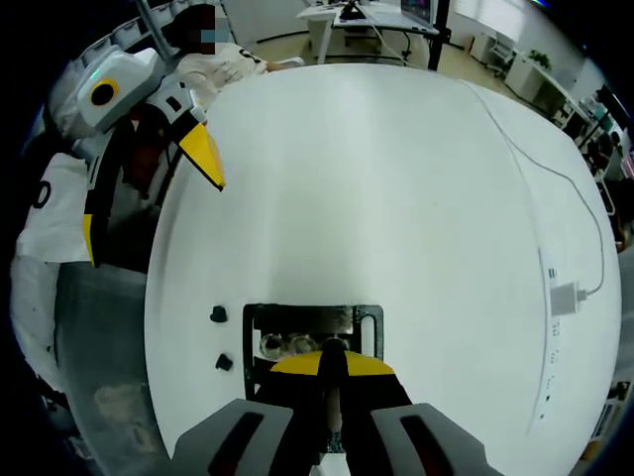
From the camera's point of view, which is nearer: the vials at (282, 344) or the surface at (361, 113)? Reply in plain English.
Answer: The vials at (282, 344) is nearer the lens.
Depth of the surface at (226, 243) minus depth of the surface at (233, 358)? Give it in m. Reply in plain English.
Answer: About 0.037 m.
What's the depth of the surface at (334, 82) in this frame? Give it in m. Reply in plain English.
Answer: The surface at (334, 82) sits about 0.304 m away.
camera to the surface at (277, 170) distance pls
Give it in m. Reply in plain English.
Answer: Looks like 0.247 m.
